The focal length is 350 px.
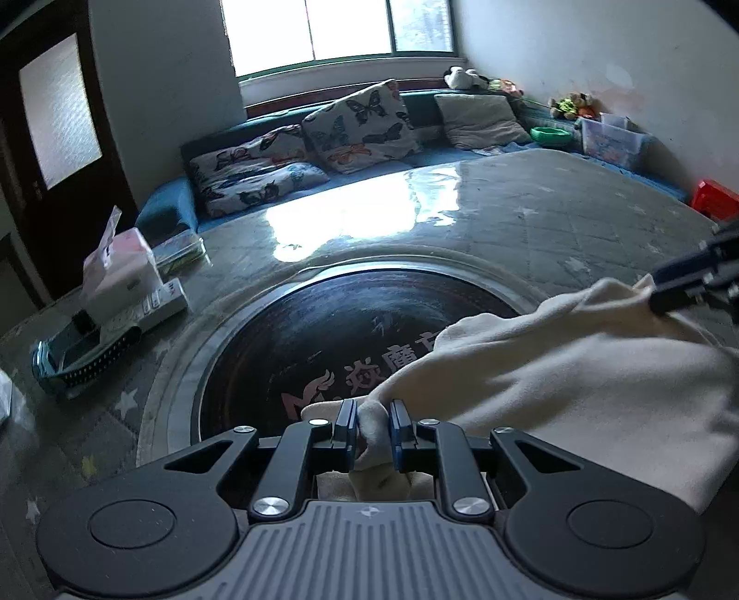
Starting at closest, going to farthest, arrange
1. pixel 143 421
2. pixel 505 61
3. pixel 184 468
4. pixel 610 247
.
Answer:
pixel 184 468, pixel 143 421, pixel 610 247, pixel 505 61

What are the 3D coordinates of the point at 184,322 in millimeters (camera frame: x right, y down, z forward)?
(-165, -1, 272)

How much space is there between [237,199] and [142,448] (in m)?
1.443

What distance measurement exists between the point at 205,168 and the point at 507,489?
6.092ft

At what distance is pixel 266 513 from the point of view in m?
0.058

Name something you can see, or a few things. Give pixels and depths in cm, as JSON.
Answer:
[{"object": "blue brush", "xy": [79, 364], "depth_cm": 21.5}, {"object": "cream garment", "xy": [578, 383], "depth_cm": 14.7}, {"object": "dark round inset", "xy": [324, 332], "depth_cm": 24.5}]

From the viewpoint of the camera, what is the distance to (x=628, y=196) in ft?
1.275

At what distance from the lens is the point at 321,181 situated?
1.525 metres

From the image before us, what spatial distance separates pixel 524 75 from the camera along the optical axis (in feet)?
6.462

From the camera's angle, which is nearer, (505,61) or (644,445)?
(644,445)

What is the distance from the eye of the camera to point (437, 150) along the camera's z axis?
184.8cm

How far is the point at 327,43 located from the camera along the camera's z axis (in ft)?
6.728

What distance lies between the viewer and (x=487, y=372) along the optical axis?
0.168 m

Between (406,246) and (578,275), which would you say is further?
(406,246)

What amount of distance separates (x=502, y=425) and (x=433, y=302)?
0.420ft

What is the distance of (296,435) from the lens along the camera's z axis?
0.094 m

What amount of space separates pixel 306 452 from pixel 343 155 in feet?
6.056

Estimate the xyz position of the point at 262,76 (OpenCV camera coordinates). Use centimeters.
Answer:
(-78.6, -178.5, 191.0)
